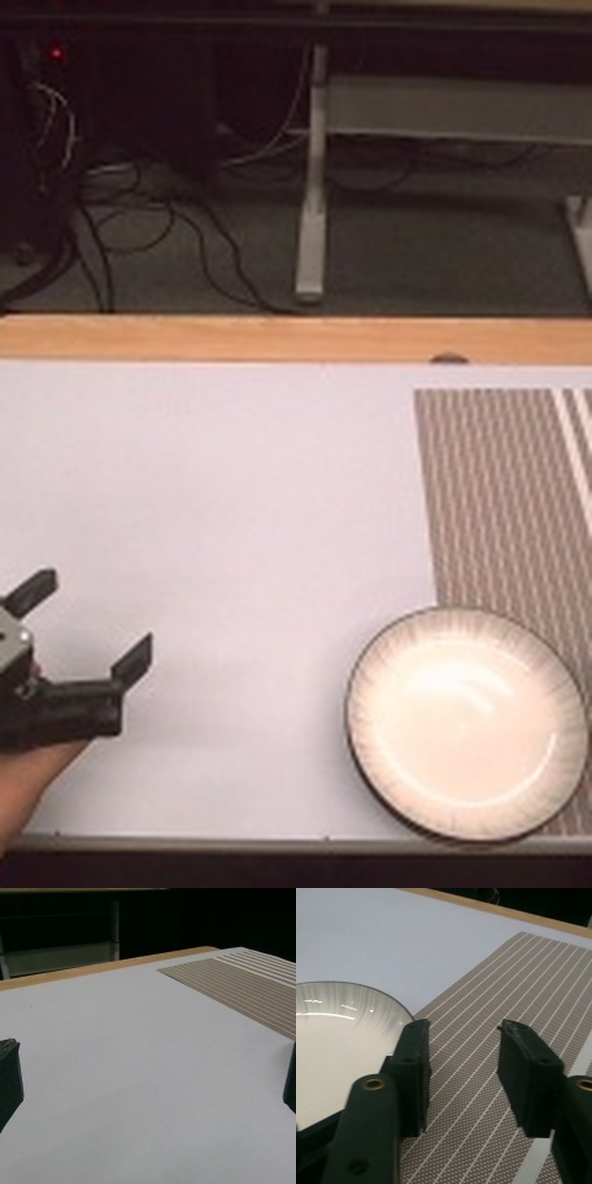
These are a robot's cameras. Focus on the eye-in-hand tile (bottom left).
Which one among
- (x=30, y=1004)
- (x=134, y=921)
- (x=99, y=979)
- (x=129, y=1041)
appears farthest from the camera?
(x=134, y=921)

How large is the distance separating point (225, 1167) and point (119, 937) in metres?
1.820

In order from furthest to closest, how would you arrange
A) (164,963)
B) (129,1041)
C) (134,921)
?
(134,921)
(164,963)
(129,1041)

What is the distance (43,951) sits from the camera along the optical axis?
5.246 ft

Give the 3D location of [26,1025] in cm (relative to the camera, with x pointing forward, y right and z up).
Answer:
(32.0, -15.0, 1.3)

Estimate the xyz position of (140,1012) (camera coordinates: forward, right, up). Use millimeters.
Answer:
(368, -12, 33)

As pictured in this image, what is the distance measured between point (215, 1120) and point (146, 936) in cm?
181.7

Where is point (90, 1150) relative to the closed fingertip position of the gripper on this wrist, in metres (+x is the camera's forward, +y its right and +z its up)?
(0.073, -0.041, -0.074)

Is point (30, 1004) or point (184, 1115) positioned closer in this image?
point (184, 1115)

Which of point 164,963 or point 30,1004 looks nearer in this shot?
point 30,1004

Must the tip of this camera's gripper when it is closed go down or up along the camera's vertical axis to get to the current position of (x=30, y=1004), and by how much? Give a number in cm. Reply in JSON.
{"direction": "up", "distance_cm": 5.2}

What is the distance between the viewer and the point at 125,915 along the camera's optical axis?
5.824 ft

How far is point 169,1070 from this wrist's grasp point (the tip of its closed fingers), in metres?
0.161

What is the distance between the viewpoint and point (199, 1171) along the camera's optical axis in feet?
0.599

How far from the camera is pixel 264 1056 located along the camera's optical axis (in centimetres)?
30.3

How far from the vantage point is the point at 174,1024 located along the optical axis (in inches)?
13.65

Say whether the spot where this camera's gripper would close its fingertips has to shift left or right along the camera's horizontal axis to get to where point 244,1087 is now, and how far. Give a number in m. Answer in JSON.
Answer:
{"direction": "right", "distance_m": 0.090}

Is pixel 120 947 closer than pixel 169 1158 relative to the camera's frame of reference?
No

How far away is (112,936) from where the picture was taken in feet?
5.853

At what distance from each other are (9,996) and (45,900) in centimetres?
85.0

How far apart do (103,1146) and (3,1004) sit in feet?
0.898

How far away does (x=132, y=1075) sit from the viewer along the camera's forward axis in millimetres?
258

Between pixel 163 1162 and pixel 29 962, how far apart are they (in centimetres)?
166.5

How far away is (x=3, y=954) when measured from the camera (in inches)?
57.49

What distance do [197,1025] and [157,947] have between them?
1522mm

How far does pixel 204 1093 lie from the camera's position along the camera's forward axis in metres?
0.247

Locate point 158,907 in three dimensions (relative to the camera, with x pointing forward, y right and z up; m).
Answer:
(1.634, 0.060, 0.784)
